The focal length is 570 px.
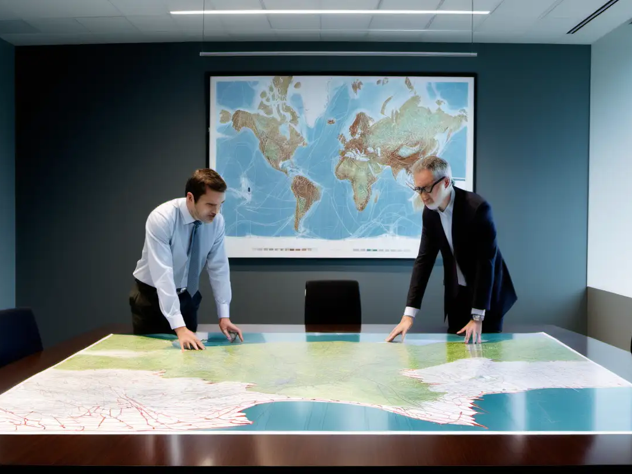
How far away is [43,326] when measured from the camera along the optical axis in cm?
504

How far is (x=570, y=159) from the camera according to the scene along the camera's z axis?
4855mm

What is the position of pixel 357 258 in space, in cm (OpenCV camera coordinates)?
(35, 18, 488)

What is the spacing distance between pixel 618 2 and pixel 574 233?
1.88 m

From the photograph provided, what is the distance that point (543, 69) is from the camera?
4.84 metres

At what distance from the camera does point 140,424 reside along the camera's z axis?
1.63 metres

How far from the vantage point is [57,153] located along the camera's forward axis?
496 centimetres

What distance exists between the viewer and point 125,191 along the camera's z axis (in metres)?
4.95

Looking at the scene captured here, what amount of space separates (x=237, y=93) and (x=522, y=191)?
2563mm

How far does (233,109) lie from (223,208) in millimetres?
840

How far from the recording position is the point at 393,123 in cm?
485

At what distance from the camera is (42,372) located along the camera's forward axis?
2209 millimetres

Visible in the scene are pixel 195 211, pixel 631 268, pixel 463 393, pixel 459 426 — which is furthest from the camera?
pixel 631 268

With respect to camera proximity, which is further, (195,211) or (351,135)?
(351,135)

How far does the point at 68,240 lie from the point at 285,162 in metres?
1.98

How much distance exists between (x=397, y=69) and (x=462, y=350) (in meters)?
3.00

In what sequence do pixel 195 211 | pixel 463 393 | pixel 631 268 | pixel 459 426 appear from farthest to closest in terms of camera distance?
pixel 631 268
pixel 195 211
pixel 463 393
pixel 459 426

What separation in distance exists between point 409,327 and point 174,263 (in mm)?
1272

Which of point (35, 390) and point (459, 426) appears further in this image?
point (35, 390)

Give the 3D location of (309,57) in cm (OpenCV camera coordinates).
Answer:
(-5, -151, 483)

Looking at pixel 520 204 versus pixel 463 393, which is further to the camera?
pixel 520 204

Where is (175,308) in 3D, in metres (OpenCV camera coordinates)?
(-0.66, 0.33, 2.71)

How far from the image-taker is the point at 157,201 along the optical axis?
4929 millimetres
